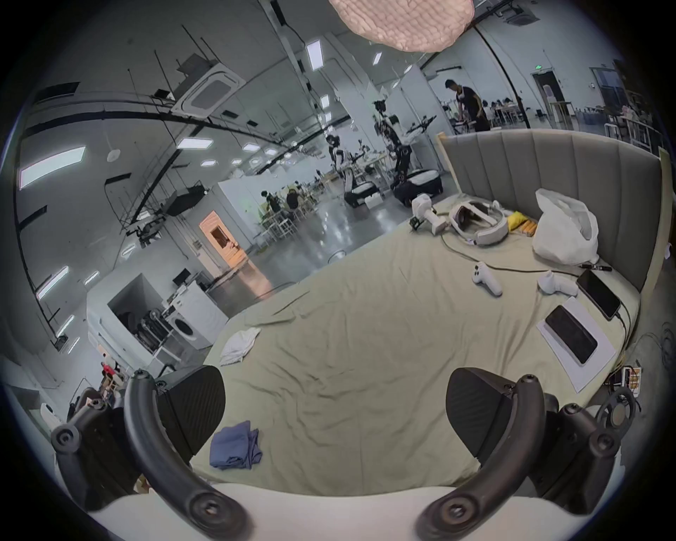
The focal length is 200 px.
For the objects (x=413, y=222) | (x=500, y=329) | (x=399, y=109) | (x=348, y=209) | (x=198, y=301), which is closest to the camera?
(x=500, y=329)

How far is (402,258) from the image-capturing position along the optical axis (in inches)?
34.16

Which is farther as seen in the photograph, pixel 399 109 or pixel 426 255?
pixel 399 109

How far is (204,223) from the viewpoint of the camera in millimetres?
6471

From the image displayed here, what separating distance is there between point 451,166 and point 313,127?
7.630 meters

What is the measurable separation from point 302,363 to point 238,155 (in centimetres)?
824.3

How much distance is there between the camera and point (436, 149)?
2735 mm

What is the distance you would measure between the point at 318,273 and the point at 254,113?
8.350 metres

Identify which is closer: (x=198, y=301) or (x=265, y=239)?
(x=198, y=301)

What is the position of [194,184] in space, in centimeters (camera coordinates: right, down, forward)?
(-553.1, -332.8, 596.1)

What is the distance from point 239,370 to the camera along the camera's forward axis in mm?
808

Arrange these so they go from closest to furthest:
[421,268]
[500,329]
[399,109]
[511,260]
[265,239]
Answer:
1. [500,329]
2. [511,260]
3. [421,268]
4. [399,109]
5. [265,239]

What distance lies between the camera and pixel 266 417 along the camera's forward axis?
0.522m

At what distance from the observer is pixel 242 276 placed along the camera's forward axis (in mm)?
4966

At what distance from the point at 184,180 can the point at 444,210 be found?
8.342m

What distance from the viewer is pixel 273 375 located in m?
0.676

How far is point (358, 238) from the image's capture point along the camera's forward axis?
268.2cm

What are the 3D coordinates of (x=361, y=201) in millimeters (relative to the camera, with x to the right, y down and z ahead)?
(482, -1414, 3905)

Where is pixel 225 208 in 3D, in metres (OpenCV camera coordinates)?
(-4.156, -2.318, 6.430)

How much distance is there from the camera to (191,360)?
2499 millimetres

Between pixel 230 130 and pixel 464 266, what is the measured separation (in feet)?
21.011

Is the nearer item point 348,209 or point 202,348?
point 202,348

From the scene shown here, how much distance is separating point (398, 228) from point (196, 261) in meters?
8.269
